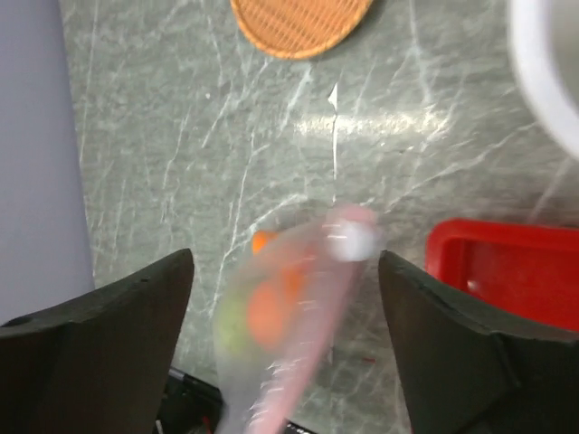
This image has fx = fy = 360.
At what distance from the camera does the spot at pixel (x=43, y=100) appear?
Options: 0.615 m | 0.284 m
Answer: 0.615 m
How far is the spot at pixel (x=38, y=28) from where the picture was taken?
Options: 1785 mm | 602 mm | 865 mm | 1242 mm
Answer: 602 mm
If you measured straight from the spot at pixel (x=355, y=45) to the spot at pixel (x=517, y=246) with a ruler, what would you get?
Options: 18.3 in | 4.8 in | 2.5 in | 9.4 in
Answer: 9.4 in
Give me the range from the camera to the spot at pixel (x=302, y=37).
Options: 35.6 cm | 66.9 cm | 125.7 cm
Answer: 35.6 cm
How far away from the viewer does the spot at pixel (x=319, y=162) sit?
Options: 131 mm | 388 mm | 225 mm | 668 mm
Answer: 388 mm
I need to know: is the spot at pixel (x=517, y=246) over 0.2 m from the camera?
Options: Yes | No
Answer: Yes
